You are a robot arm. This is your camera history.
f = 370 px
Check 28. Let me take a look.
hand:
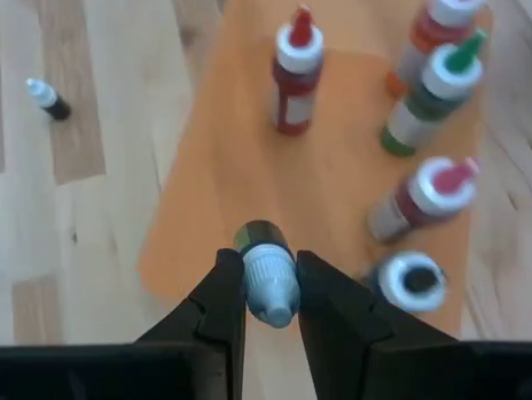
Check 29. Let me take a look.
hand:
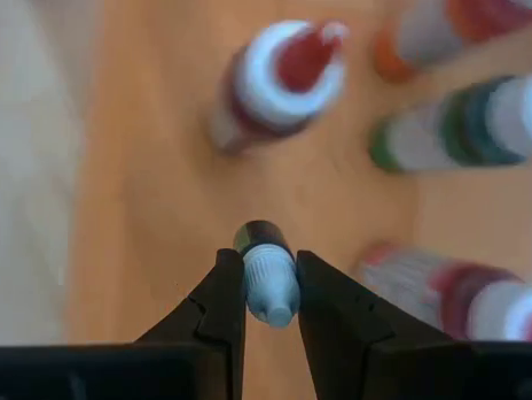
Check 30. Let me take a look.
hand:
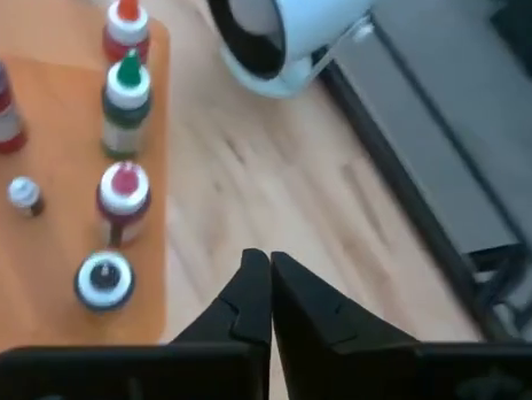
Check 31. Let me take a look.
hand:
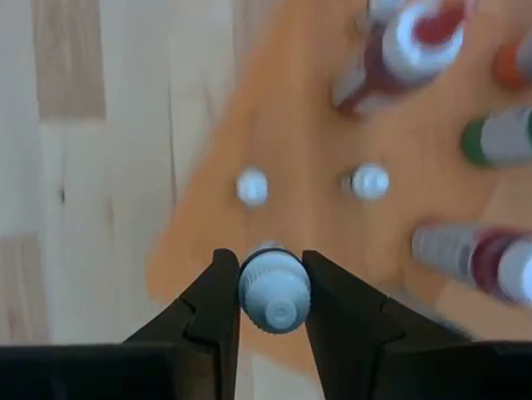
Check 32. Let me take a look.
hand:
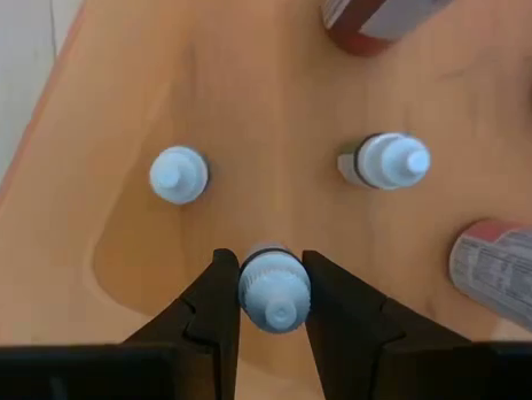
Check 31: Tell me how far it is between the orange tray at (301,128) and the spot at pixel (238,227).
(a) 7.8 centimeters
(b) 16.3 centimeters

a

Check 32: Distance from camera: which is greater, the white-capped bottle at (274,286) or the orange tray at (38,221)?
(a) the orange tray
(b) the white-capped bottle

a

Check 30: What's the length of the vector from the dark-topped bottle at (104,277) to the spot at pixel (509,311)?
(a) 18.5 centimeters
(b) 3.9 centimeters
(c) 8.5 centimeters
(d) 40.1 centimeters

d

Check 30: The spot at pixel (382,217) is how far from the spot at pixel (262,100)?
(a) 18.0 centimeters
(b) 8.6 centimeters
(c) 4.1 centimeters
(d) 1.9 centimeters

a

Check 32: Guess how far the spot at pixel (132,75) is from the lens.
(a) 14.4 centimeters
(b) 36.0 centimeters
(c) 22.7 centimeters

a

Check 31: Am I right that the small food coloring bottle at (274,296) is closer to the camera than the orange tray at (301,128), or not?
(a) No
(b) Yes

b

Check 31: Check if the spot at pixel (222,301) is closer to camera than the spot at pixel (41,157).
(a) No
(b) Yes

b

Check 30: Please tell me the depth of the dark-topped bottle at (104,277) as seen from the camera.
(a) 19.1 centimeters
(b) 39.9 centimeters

a

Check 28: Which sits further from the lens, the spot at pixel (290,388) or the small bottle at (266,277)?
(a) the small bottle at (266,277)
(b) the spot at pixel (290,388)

b

